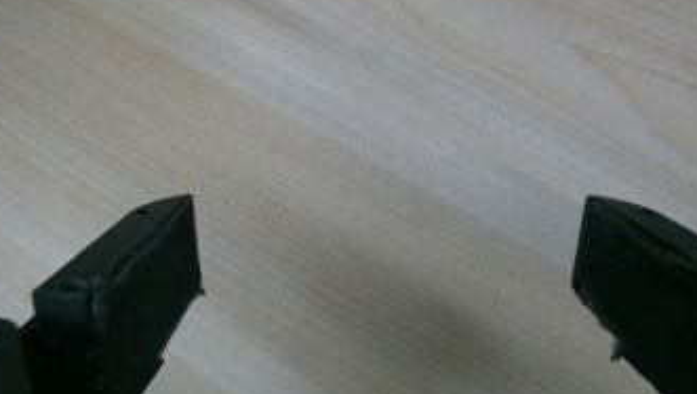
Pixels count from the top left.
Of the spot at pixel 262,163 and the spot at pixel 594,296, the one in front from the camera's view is the spot at pixel 594,296.
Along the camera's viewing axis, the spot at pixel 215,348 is 13.5 cm out.
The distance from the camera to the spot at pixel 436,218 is 14.1 cm.
